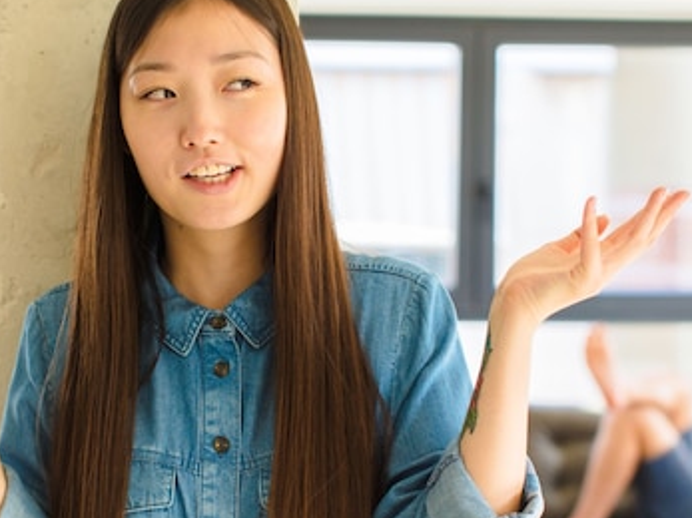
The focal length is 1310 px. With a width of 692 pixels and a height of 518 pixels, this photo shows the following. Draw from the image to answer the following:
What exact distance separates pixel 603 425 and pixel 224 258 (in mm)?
3325

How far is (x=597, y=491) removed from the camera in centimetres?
422

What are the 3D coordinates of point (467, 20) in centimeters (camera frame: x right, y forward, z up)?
(48, 524, 95)

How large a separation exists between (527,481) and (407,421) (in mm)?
124

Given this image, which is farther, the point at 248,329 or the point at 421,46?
the point at 421,46

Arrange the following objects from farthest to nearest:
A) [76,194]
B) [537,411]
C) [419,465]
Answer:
[537,411] > [76,194] > [419,465]

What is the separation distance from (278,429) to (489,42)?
4267 millimetres

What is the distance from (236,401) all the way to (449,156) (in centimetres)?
420

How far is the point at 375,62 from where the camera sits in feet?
17.4

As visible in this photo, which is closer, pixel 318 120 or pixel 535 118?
pixel 318 120

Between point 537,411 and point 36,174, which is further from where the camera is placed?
point 537,411

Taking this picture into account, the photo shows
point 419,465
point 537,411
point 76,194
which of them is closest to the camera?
point 419,465

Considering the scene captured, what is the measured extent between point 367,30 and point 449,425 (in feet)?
13.8

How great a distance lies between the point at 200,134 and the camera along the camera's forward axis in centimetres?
109

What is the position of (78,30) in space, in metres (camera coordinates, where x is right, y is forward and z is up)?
(-0.27, 1.34, 0.23)

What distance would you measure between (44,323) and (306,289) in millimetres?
264

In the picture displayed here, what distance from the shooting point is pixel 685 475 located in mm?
4124

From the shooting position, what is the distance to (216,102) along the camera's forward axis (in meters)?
1.11

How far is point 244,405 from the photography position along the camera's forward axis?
3.90 feet

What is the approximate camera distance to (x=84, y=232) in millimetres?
1178

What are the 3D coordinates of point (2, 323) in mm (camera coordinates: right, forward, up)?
(-358, 1351, -67)

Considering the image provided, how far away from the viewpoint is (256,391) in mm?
1191

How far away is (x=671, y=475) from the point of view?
4115 mm
